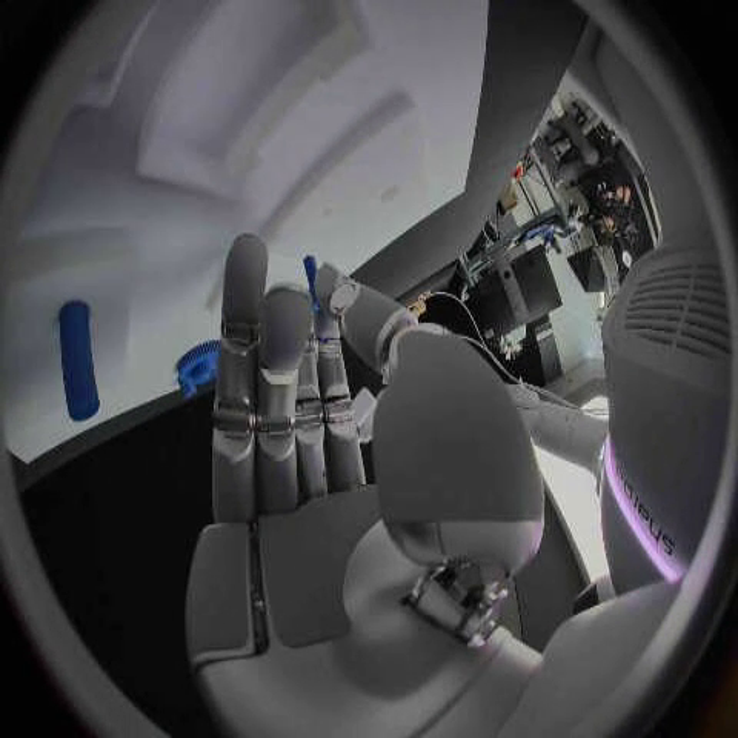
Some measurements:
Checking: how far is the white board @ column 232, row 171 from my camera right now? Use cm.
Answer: 6.5cm.
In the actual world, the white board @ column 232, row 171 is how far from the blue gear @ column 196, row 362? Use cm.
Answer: 16.5cm.
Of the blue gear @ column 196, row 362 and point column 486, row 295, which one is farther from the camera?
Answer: Point column 486, row 295.
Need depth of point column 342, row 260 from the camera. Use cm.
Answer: 21.0cm.
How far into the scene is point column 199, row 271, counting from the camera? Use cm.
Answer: 9.9cm.
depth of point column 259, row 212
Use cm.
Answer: 9.6cm.
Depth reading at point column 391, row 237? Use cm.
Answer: 22.5cm.
